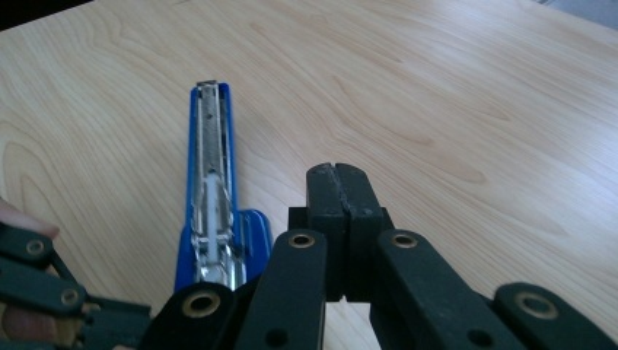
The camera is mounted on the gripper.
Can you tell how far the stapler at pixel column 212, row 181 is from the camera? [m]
0.166
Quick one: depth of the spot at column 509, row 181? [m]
0.198
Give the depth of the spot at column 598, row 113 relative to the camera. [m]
0.230
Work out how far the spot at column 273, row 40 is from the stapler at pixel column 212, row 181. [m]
0.186
